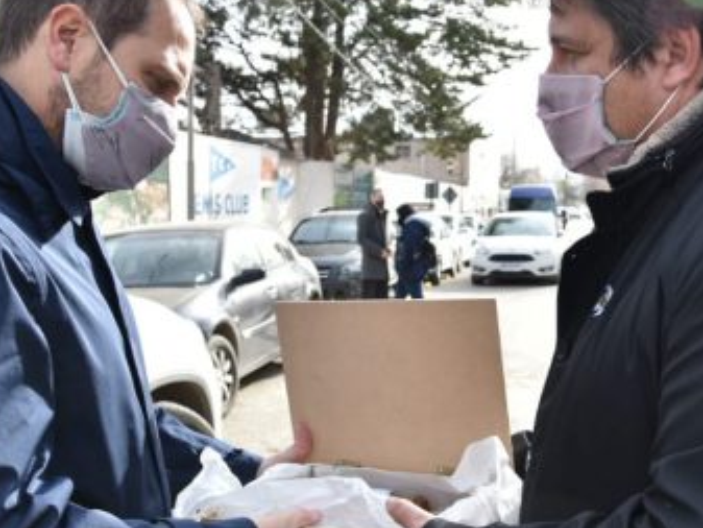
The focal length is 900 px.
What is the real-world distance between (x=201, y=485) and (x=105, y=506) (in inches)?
19.0

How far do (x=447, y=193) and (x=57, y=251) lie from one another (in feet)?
114

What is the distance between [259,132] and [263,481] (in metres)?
33.3

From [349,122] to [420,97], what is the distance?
283cm

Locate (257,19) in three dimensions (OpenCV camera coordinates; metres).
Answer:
(-2.95, -7.74, 28.89)

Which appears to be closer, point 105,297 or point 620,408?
point 620,408

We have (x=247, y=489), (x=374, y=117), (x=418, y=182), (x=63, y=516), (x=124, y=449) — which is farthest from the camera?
(x=418, y=182)

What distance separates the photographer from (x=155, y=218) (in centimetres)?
1904

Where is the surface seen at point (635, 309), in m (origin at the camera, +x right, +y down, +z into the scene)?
(0.40, 0.06, 1.25)

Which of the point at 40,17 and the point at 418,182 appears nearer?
the point at 40,17

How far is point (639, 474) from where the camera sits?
1.26 m

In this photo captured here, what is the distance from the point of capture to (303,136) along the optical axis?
3274 centimetres

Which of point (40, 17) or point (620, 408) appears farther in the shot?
point (40, 17)

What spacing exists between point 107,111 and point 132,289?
6.63m

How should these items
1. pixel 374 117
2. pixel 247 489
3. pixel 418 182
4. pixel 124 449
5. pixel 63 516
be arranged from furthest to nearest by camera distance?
pixel 418 182, pixel 374 117, pixel 247 489, pixel 124 449, pixel 63 516

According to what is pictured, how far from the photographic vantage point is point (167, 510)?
5.30 ft

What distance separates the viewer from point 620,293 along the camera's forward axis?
1320 mm

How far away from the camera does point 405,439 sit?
77.0 inches

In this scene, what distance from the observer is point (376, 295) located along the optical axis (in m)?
12.6

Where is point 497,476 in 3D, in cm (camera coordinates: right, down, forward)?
(30, 43, 181)

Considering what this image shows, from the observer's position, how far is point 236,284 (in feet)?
27.7

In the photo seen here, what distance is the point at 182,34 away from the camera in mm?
1693

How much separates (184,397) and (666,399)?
3867 millimetres
